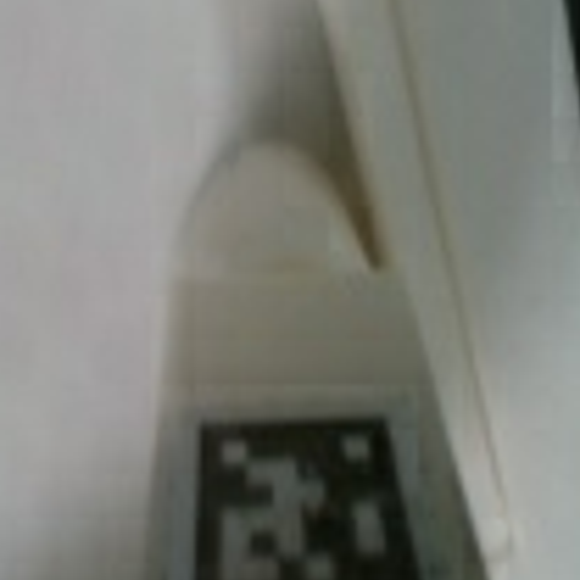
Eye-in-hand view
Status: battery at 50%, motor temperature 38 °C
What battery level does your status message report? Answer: 50%
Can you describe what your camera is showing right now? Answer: I see a blurry close-up of a pale, rounded-tipped piece bearing a black-and-white square marker, beside a pale diagonal strip and plain whitish surfaces.
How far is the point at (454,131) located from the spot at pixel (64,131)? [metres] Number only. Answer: 0.061
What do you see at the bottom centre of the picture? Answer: A black-and-white square-patterned marker
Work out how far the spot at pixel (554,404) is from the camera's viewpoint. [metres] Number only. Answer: 0.131
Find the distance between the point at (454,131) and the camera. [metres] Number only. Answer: 0.121
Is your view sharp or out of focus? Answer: It is quite blurry and low in detail.
